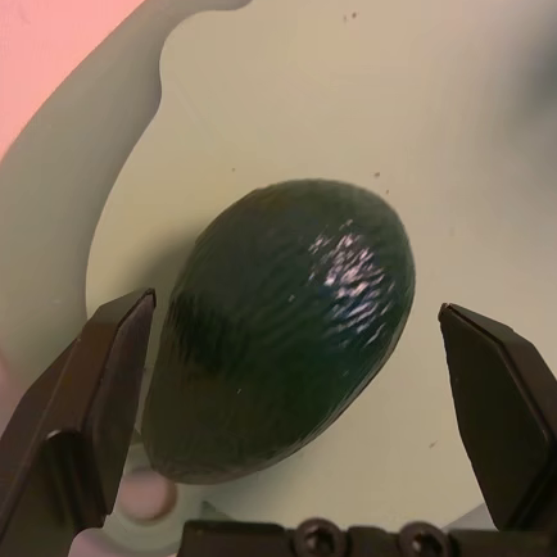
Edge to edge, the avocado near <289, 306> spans 5.3 cm.
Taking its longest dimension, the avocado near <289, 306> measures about 8.6 cm.
